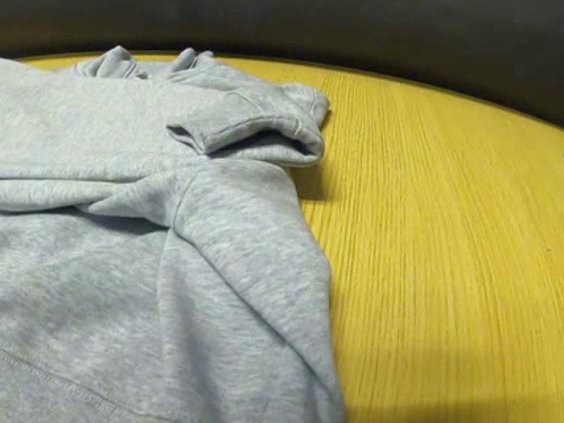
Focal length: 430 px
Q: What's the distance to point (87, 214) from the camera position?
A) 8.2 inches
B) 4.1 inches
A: A) 8.2 inches
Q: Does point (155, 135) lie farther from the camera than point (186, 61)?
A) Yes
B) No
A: B) No
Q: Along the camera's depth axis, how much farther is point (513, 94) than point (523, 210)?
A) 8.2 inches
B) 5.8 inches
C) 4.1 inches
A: A) 8.2 inches
